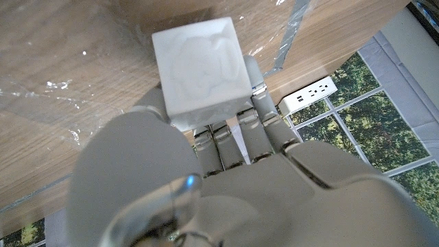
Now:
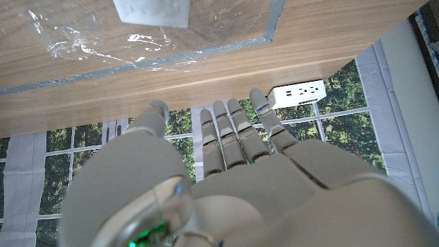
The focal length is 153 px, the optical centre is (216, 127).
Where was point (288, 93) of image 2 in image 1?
[299, 99]
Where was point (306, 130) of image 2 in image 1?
[325, 126]
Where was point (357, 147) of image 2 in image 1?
[383, 128]
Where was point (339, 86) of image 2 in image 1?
[345, 74]
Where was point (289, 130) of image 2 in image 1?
[309, 131]
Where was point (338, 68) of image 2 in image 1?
[342, 62]
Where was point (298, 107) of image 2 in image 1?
[311, 106]
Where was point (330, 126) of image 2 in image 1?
[348, 116]
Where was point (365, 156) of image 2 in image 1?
[395, 135]
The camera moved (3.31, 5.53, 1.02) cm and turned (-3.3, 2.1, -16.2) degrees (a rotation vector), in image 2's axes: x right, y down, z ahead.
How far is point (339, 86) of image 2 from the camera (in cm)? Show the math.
Match in image 1: (345, 74)
Lens distortion: small, but non-square pixels can throw off triangulation
Depth by eye ≈ 47.2 cm
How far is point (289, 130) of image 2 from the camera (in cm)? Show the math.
Match in image 1: (309, 131)
Lens distortion: small
Corrected for the turn = (309, 131) rotated by (3.3, -2.1, 16.2) degrees = (298, 147)
Parallax in y = 147 - 130 = 17 px
Pixels from centre = 147 - 127 = 20 px
Depth = (focal length × move down - pixels from centre × move ahead) / parallax = (153 × 5.53 - 20 × 1.02) / 17 = (846.09 - 20.4) / 17 = 825.69 / 17 = 48.6 cm
